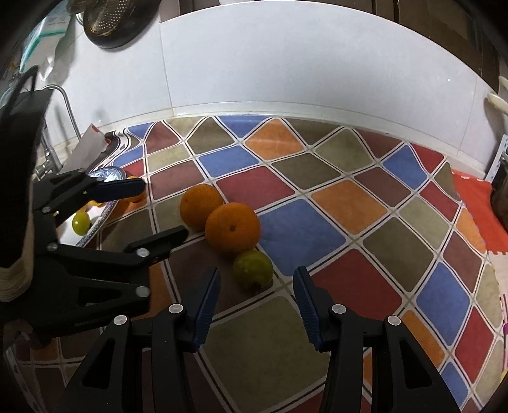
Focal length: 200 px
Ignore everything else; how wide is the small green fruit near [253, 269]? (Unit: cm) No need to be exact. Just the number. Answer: 3
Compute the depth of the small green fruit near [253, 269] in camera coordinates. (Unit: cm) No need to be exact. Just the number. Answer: 13
